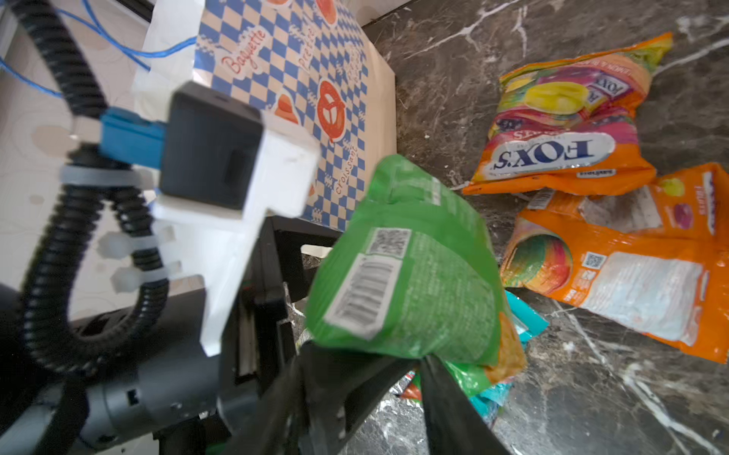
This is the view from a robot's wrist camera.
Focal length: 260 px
- what depth is pixel <488, 90> at
- ~327 mm
- Which is farther away in this picture, pixel <605, 242> or pixel <378, 292>?
- Pixel <605, 242>
- Give me the depth of pixel <512, 285>.
- ~233 mm
